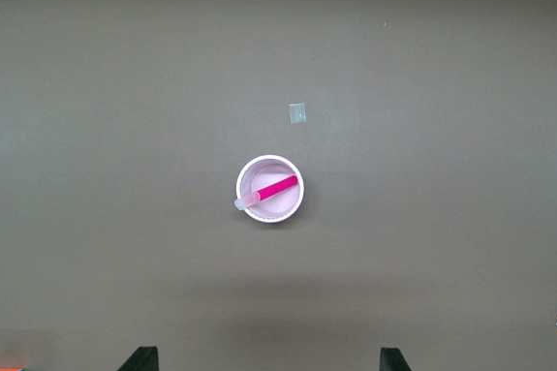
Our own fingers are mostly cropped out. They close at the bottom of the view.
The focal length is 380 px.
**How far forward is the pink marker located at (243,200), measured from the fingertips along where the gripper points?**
It's 33.8 cm.

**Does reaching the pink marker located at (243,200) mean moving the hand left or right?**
It's left for the pink marker located at (243,200).

